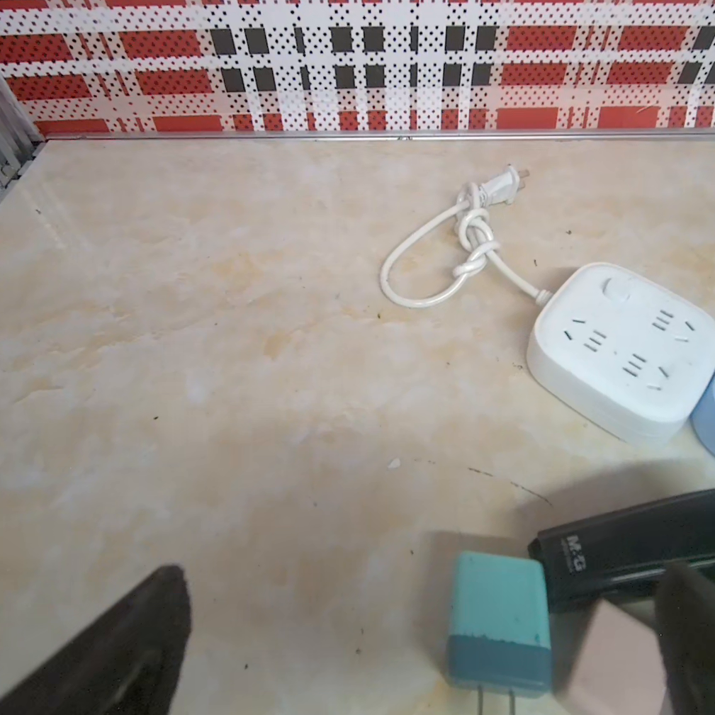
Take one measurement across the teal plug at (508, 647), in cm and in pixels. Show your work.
Actual span ≈ 4.1 cm
Edges: (448, 645), (550, 650)
Apparent span = √((550 − 448)² + (650 − 645)²) = 102 px
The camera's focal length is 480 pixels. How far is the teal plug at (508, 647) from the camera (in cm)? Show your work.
Distance from the camera = focal length × actual span / apparent span = 480 × 4.1 / 102 = 19.3 cm
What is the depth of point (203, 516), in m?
0.246
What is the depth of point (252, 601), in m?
0.222
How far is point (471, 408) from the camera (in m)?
0.288
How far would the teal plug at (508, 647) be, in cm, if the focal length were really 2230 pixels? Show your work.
Distance from the camera = focal length × actual span / apparent span = 2230 × 4.1 / 102 = 89.6 cm
